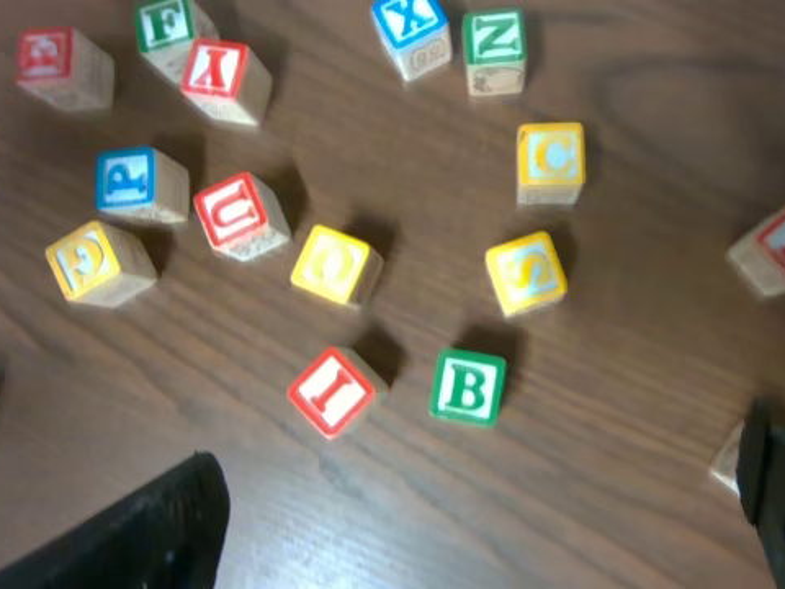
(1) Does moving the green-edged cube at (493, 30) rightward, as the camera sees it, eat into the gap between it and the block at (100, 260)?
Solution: No.
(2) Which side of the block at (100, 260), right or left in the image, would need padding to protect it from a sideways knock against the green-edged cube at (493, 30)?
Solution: Right.
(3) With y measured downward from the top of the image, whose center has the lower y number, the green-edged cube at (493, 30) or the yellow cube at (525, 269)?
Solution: The green-edged cube.
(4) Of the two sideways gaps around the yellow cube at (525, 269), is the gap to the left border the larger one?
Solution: Yes.
